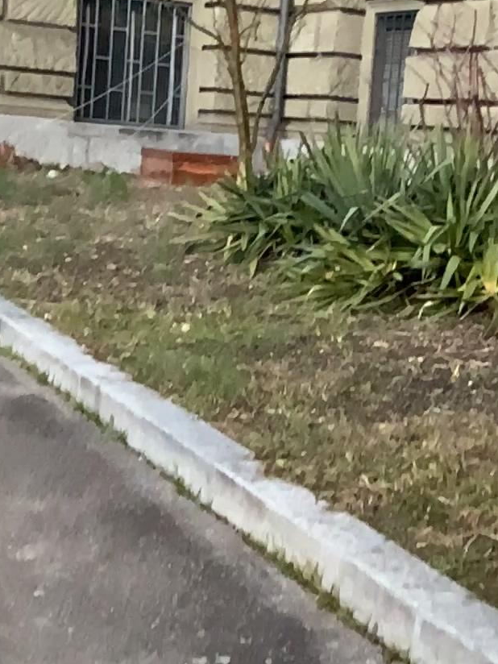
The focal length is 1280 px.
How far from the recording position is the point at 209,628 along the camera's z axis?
8.59 feet

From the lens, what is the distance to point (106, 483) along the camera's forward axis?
3.53 meters

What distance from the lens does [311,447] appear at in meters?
3.49

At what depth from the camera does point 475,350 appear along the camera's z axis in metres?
4.57

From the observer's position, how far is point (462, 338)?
4.82 metres

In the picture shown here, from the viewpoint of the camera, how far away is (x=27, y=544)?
119 inches

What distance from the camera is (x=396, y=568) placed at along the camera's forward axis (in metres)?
2.67

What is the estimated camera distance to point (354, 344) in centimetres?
479
